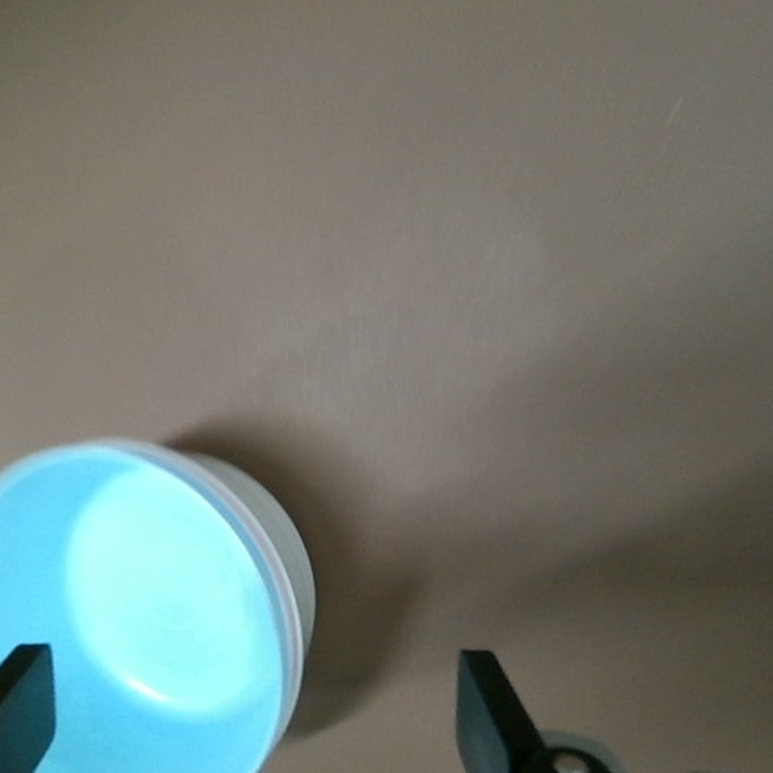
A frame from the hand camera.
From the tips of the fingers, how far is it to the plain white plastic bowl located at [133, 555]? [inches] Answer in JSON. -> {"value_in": 4.4}
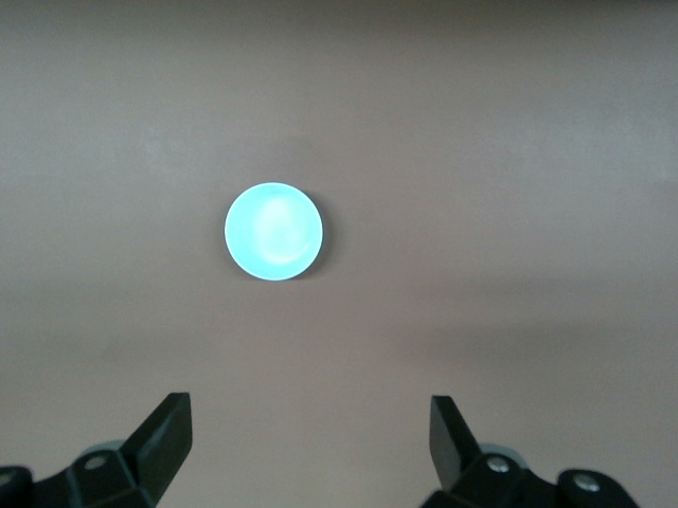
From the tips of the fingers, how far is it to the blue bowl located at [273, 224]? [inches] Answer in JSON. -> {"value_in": 15.7}
